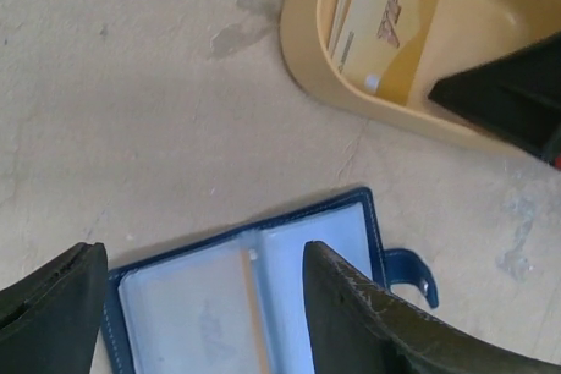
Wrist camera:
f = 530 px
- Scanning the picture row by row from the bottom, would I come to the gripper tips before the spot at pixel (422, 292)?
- No.
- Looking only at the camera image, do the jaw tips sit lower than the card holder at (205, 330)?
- No.
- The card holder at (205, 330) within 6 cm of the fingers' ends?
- No.
